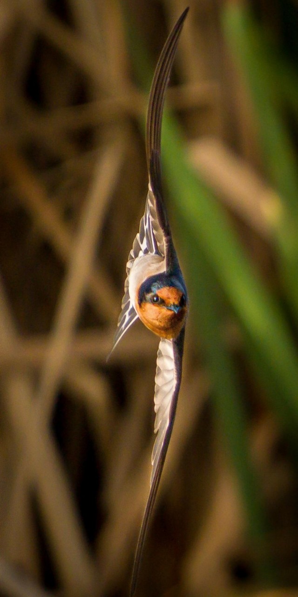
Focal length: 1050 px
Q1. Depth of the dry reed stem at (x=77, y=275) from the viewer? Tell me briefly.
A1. It's about 0.742 metres away.

